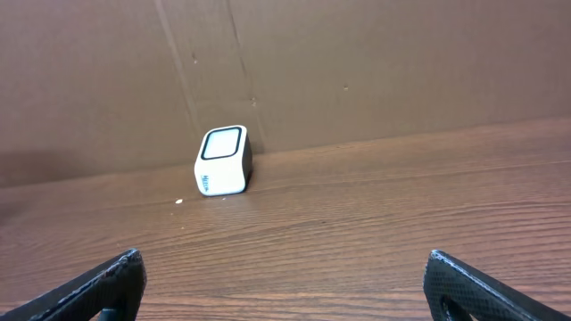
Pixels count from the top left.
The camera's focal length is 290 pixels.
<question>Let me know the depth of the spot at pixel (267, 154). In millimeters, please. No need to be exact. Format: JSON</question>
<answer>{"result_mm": 663}</answer>
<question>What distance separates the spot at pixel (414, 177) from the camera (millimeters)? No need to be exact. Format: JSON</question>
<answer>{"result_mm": 461}</answer>
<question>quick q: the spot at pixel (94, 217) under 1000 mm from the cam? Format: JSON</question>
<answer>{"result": true}</answer>
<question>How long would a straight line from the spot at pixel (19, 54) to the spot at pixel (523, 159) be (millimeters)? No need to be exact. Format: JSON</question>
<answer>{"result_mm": 1022}</answer>
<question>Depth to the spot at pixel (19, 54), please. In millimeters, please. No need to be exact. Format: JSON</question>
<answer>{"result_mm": 649}</answer>
